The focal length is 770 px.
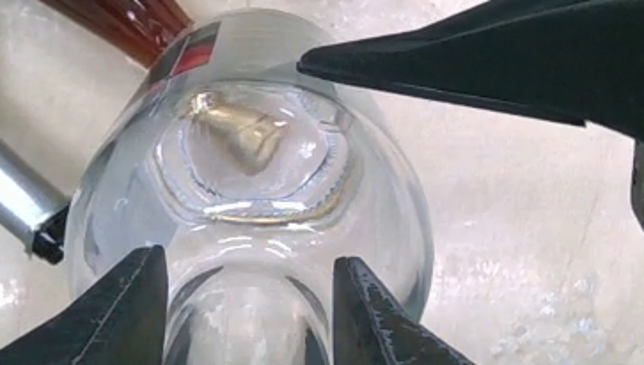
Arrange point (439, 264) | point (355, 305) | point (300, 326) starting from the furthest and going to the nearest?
1. point (439, 264)
2. point (300, 326)
3. point (355, 305)

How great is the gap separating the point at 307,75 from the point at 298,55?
0.45 inches

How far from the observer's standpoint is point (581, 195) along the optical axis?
0.440 m

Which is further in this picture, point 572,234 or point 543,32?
point 572,234

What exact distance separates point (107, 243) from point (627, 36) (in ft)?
0.375

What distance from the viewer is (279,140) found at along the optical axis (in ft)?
0.553

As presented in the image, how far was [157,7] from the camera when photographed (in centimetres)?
32.3

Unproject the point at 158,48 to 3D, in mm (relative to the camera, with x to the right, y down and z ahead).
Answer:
(-71, -58, 326)

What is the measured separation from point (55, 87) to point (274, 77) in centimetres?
22.5

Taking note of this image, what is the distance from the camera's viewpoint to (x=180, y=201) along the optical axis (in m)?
0.163

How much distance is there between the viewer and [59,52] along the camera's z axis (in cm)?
36.7

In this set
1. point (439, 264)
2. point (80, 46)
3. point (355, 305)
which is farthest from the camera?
point (439, 264)

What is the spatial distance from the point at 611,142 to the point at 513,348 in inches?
5.11

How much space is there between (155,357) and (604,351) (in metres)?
0.398

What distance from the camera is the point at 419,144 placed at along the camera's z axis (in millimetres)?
414

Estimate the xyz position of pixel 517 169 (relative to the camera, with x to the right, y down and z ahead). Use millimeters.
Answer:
(107, -8, 429)

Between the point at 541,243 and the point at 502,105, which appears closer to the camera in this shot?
the point at 502,105

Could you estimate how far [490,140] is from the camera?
16.63 inches

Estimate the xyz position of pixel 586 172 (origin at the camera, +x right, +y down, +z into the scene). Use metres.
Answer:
(0.148, -0.006, 0.438)

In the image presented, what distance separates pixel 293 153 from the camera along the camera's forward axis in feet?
0.552

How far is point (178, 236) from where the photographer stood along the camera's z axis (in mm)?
160

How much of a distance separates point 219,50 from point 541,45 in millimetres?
86

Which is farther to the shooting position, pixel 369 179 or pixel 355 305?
pixel 369 179
